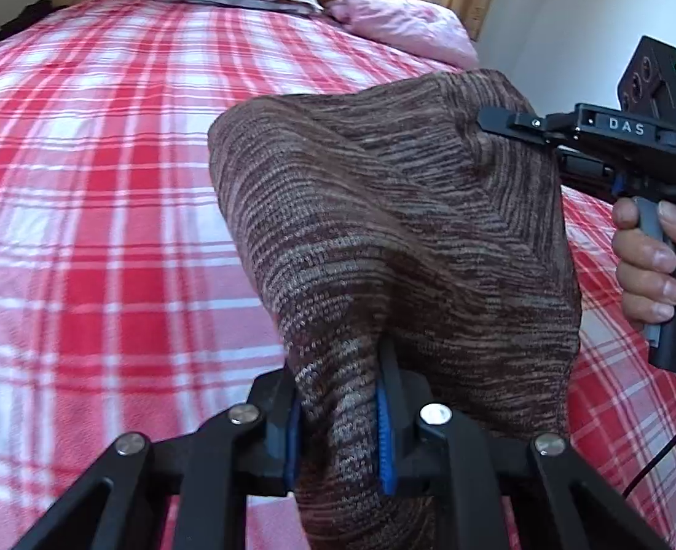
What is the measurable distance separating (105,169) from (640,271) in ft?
1.414

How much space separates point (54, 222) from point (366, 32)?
50.87 inches

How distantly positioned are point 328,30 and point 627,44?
4.967 ft

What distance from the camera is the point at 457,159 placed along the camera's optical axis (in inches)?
7.63

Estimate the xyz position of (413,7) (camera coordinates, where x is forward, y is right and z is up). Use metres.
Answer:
(1.252, 0.317, 1.104)

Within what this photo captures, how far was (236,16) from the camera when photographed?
924mm

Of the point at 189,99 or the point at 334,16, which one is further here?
the point at 334,16

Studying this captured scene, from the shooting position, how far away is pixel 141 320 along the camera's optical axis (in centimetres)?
21.4

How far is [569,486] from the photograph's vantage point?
5.6 centimetres

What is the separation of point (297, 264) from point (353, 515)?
2.80 inches

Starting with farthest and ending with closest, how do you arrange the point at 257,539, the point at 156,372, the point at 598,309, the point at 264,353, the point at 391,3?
the point at 391,3
the point at 598,309
the point at 264,353
the point at 156,372
the point at 257,539

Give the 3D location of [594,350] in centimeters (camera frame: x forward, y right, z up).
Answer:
(29.7, 24.7, -7.9)

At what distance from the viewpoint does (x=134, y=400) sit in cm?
17.8

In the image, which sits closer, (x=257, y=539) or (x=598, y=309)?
(x=257, y=539)

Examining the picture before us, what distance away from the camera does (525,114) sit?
19.3cm

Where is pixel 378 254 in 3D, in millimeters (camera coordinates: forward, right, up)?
(113, 12, 6)

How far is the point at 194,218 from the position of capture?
0.287m

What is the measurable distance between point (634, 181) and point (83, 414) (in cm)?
34.3

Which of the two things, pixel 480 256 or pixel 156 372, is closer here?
pixel 480 256

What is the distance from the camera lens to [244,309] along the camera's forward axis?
0.799ft

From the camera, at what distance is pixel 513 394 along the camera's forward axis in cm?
14.4

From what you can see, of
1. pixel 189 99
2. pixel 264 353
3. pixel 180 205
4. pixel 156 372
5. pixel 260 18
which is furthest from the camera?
pixel 260 18

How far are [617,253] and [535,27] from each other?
7.668ft
